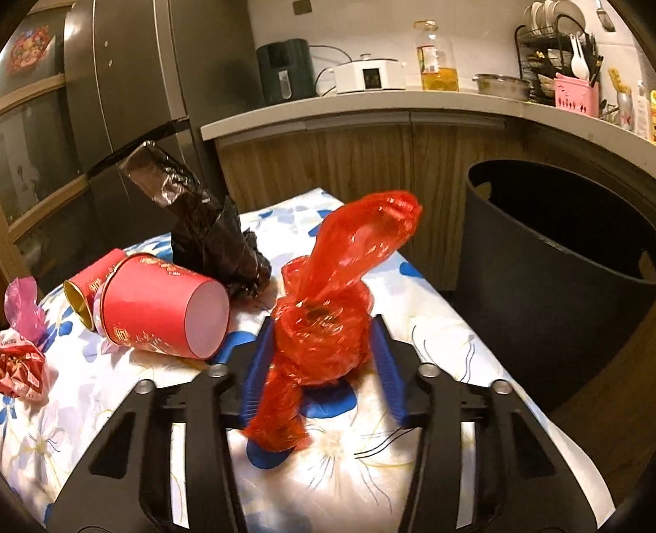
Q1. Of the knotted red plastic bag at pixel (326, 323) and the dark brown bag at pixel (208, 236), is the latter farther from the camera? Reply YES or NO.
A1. YES

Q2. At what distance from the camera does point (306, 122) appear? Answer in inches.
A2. 25.2 inches

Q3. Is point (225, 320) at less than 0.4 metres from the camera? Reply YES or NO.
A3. YES

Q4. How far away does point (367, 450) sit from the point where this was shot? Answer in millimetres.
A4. 99 millimetres

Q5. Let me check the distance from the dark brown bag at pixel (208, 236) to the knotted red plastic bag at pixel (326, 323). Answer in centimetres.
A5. 10.3 centimetres

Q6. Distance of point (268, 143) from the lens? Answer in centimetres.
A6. 69.5 centimetres

